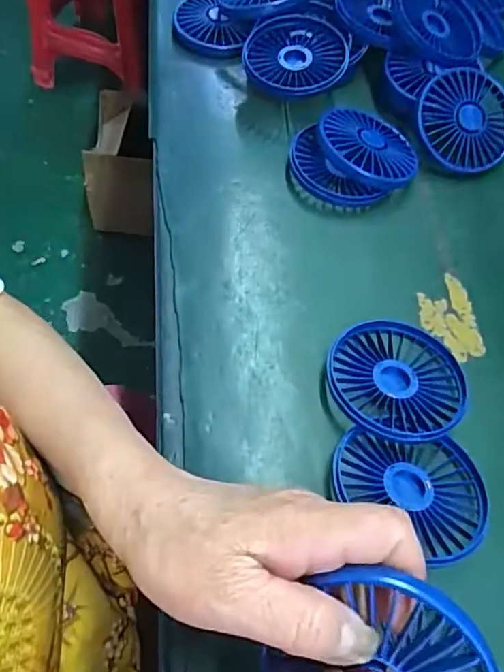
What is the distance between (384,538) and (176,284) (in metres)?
0.24

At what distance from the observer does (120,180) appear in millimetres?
1080

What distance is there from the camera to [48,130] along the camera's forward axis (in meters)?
1.33

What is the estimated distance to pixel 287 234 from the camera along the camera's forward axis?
41.8 centimetres

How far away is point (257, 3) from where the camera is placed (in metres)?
0.49

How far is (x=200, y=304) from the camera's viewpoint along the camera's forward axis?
0.38 meters

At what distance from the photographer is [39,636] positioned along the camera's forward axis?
8.89 inches

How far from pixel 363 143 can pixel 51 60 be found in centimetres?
115.7

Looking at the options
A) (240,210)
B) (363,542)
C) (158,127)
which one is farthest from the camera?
(158,127)

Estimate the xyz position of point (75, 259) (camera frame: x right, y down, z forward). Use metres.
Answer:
(-0.408, -0.177, 1.213)

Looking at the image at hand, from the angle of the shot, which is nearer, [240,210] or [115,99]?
[240,210]

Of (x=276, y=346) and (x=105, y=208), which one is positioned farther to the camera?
(x=105, y=208)

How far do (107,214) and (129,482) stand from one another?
105.8 cm

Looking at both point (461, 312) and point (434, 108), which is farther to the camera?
point (434, 108)

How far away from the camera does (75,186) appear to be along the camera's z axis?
1279mm

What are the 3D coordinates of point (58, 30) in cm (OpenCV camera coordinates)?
(-45.5, -72.0, 121.4)

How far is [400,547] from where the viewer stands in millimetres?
210

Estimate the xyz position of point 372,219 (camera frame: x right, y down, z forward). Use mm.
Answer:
(96, -94, 430)

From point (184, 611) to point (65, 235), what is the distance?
1.19m

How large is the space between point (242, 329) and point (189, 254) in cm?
7.4

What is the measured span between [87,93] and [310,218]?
1.15m

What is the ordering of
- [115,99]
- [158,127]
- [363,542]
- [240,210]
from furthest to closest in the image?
[115,99] → [158,127] → [240,210] → [363,542]

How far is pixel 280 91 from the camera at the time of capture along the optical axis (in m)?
0.44
